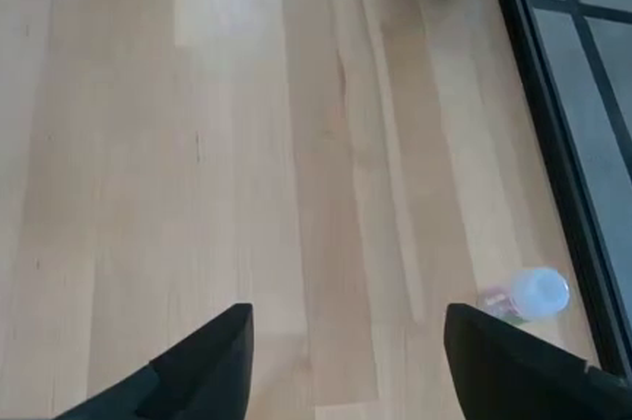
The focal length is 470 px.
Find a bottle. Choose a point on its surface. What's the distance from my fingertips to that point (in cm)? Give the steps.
Where the fingertips would meet: pixel (348, 330), depth ≈ 10.9 cm
Bottle: pixel (532, 298), depth ≈ 32.2 cm
Forward = object depth - fingertip depth = 32.2 - 10.9 = 21.3 cm
Right of the fingertips ≈ 14.7 cm
Down from the fingertips ≈ 1.5 cm
Total distance = √(forward² + right² + down²) = √(21.3² + 14.7² + 1.5²) = 25.9 cm
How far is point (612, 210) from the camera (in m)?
1.672
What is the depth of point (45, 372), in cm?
27.9
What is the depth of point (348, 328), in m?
0.339
